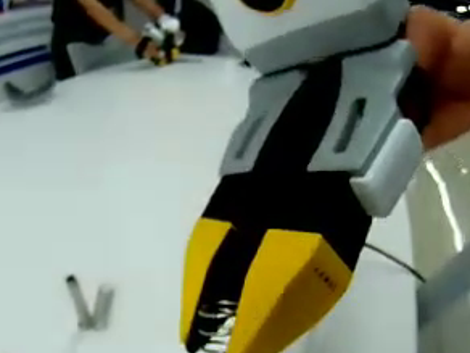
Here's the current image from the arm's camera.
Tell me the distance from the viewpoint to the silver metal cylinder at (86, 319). Approx. 0.282 m.
